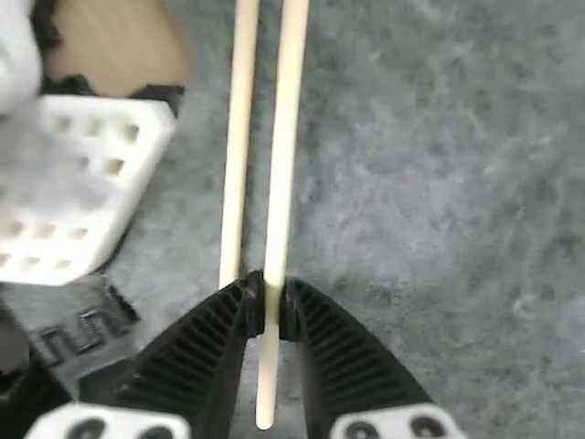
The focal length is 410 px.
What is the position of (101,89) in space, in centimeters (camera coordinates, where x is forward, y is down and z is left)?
(12.2, -3.7, 5.4)

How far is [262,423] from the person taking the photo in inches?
5.34

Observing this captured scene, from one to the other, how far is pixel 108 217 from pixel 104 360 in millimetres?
58

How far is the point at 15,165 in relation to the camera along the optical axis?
121mm

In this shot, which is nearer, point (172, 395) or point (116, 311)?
point (172, 395)

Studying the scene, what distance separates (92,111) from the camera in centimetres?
11.6

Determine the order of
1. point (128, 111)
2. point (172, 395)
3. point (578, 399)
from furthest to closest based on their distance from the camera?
point (578, 399)
point (128, 111)
point (172, 395)

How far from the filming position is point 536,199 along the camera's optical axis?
0.406 feet

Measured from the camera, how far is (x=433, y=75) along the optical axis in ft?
0.381

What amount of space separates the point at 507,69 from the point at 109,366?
0.159 m

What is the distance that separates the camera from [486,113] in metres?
0.118

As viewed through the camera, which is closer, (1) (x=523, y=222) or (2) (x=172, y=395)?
(2) (x=172, y=395)

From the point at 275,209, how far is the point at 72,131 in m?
0.062

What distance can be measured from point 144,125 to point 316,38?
0.053 m

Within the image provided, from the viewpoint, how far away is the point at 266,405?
0.435ft

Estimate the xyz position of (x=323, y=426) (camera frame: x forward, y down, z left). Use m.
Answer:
(0.077, 0.039, -0.006)

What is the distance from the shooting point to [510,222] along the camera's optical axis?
0.126 m

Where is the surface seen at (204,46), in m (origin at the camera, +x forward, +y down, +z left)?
(0.117, -0.047, 0.024)

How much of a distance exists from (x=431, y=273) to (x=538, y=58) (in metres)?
0.068

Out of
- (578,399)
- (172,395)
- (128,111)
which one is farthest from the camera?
(578,399)

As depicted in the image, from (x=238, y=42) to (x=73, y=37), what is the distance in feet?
0.160

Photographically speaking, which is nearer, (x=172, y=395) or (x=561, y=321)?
(x=172, y=395)

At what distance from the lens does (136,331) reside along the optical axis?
0.144m
